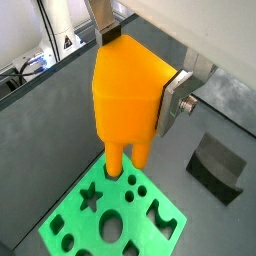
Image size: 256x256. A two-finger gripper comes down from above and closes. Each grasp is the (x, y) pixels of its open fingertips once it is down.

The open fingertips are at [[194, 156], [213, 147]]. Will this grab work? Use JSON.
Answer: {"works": false, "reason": "finger_hits_object"}

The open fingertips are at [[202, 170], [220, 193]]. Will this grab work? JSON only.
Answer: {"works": false, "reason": "too_narrow"}

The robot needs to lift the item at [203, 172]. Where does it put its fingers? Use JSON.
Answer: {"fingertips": [[208, 193], [213, 170]]}

